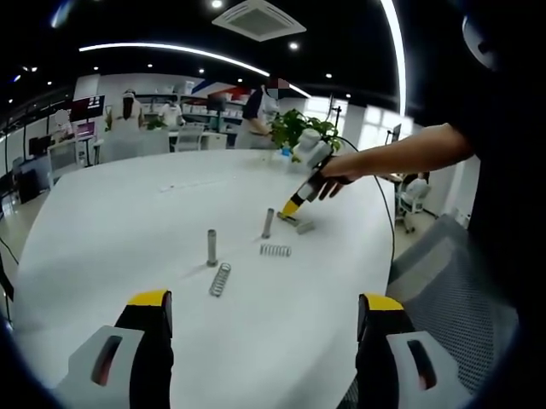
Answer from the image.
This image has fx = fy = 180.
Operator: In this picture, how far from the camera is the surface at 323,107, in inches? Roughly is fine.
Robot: 187 inches
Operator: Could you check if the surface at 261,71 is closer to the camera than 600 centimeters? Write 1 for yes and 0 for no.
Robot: 1
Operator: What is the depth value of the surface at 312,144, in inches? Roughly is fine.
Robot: 13 inches
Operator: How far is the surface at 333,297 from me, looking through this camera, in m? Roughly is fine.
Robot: 0.22 meters
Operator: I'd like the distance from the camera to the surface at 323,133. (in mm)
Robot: 814 millimeters
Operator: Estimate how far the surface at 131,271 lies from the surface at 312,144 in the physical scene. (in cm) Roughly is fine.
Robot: 39 centimeters
